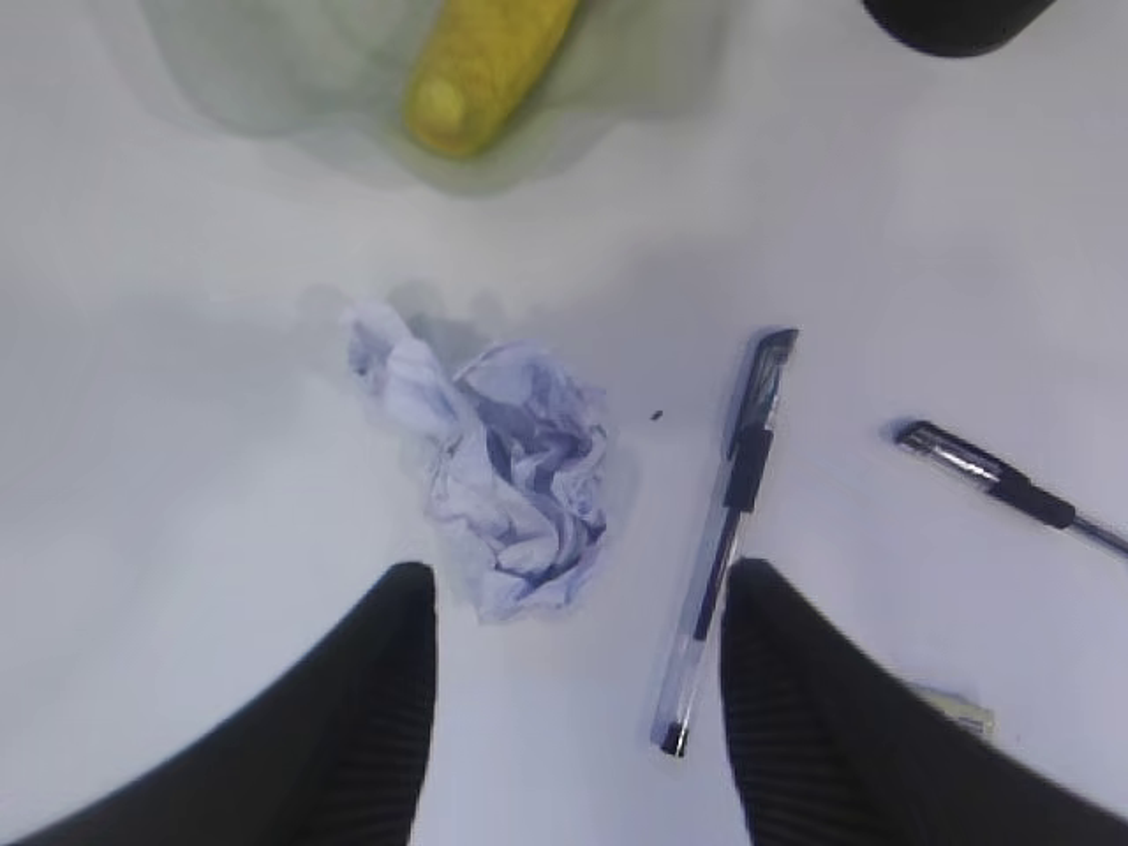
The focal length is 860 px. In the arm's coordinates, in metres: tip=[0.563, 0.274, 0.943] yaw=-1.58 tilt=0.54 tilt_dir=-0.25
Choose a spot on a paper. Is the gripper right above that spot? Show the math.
Paper: at (513, 478)
Spot straight below the gripper: (504, 570)
Error right in the image ≈ 0.000 m
Error up in the image ≈ 0.027 m
Image right, in the arm's axes = (cos(yaw), sin(yaw)) = (cos(-1.58), sin(-1.58)) = (-0.009, -1.000)
Image up, in the arm's axes = (-sin(yaw), cos(yaw)) = (1.000, -0.009)
Move = error right · image right + error up · image up = 0.000 · (-0.009, -1.000) + 0.027 · (1.000, -0.009) = (0.027, 0.000) m
New position = tip + move = (0.563, 0.274) + (0.027, 0.000) = (0.590, 0.274) m
Length of the move = √(0.027² + 0.000²) = 0.027 m
Lined up (within 0.02 m)? 0.027 ≥ 0.02, so no
